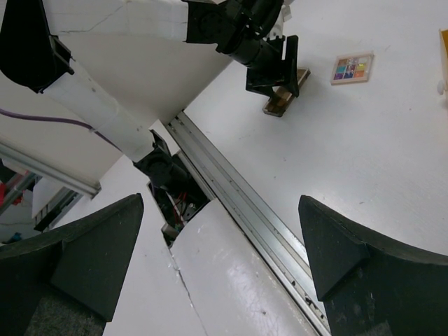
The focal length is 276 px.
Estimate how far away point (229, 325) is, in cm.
42.9
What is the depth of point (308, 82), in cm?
59.5
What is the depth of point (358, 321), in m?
0.081
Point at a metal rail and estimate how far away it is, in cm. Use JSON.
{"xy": [238, 182], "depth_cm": 56.9}
